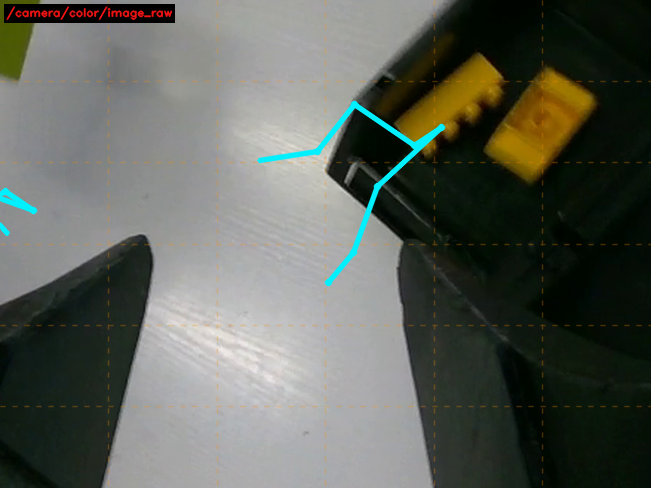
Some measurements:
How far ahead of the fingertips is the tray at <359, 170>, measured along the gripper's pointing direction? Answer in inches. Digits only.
5.2
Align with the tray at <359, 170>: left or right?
right
